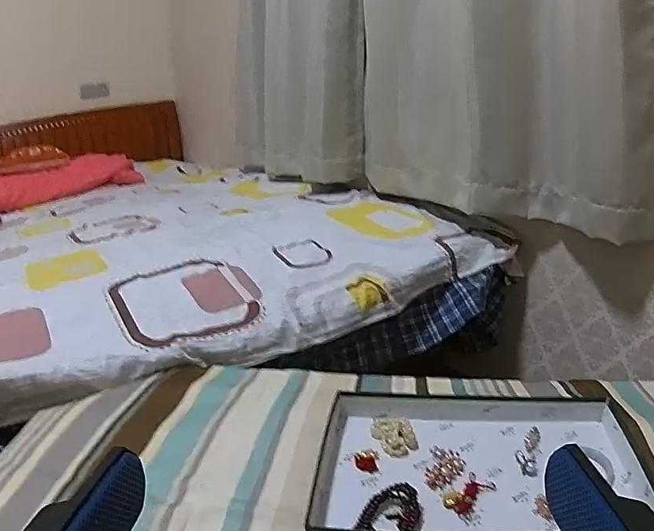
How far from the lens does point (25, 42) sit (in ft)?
6.692

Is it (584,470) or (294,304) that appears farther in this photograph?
(294,304)

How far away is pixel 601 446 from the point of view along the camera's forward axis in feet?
1.503

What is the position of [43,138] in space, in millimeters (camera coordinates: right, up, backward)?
(-1493, 705, -2207)

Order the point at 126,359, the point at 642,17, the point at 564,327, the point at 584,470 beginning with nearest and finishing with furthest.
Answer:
1. the point at 584,470
2. the point at 126,359
3. the point at 642,17
4. the point at 564,327

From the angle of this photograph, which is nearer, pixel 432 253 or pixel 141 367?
pixel 141 367

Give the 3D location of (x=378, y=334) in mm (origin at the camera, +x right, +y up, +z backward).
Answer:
(105, -141, -997)

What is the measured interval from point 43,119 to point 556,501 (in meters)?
2.762

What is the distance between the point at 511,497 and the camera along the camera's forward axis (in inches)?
15.92

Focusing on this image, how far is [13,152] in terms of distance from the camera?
76.60 inches

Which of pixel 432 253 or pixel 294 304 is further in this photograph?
pixel 432 253

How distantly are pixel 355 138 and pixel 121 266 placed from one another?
2.743 feet

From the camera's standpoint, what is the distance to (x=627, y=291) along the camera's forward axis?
3.101 ft

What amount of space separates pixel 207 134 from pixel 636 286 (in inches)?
85.48

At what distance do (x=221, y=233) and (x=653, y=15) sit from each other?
1.073 meters

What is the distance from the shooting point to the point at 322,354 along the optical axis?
2.991ft

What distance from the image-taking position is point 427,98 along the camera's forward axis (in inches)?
45.67

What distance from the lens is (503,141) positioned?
3.395 feet

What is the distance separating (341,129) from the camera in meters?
1.459

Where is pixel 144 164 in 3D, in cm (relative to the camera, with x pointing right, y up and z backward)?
(-98.7, 56.0, -248.9)

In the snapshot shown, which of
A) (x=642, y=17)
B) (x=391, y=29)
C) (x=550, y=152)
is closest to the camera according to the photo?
(x=642, y=17)

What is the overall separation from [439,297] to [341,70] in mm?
777

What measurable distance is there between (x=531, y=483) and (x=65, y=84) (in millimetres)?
2751
